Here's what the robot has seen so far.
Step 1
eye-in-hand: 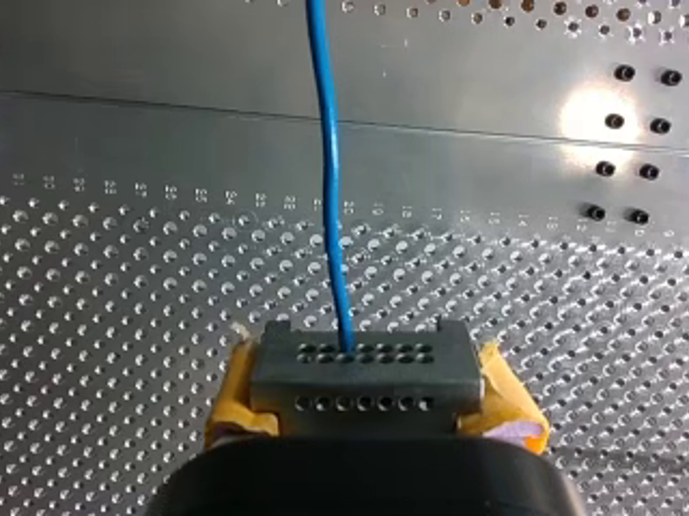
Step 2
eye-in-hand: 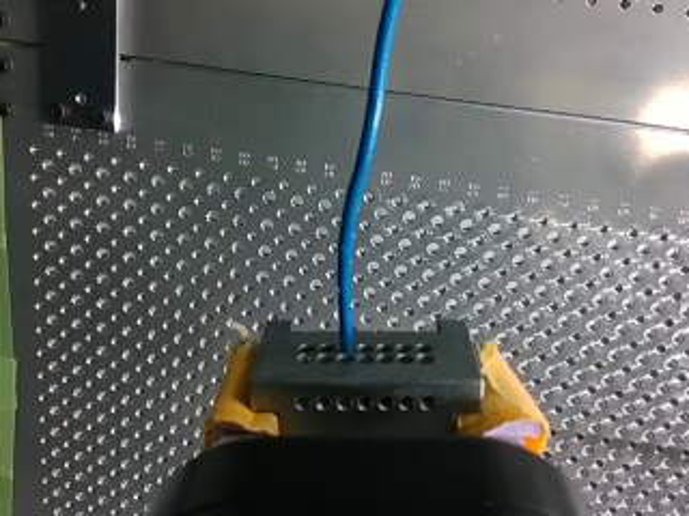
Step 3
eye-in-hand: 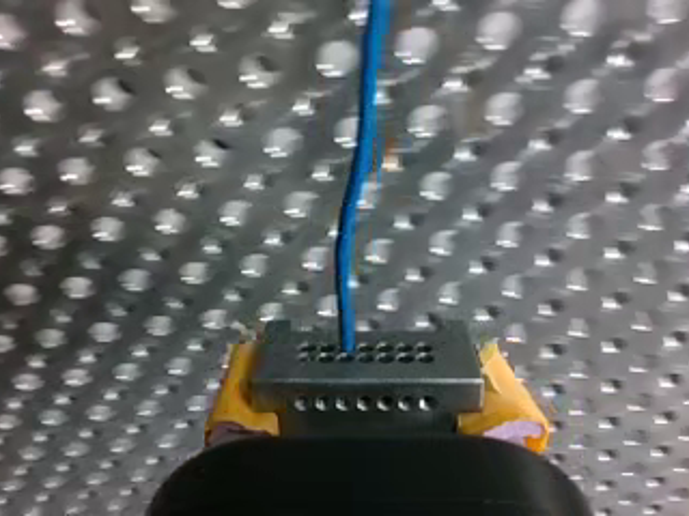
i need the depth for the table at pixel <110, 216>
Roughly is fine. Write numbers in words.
one hundred ninety-seven millimetres

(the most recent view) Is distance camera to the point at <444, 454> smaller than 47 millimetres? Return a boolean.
false

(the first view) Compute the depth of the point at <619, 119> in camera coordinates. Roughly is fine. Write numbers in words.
four hundred nineteen millimetres

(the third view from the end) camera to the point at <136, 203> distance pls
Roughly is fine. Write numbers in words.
four hundred forty-one millimetres

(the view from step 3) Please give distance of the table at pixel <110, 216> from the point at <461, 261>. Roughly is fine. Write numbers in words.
one hundred seven millimetres

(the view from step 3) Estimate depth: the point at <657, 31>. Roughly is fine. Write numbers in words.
one hundred fifty-seven millimetres

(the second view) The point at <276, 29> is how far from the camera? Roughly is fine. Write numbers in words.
four hundred twenty-six millimetres

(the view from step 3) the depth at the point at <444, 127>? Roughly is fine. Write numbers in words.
one hundred seventy-four millimetres

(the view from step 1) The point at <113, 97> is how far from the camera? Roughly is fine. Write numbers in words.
four hundred twenty-one millimetres

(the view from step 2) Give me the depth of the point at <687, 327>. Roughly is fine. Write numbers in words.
four hundred fifty-three millimetres

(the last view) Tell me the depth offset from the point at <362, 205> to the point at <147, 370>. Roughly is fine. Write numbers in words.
forty-seven millimetres

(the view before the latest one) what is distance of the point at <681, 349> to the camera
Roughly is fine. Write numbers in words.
four hundred fifty-eight millimetres

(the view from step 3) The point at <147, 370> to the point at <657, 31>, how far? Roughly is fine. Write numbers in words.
one hundred ninety-two millimetres

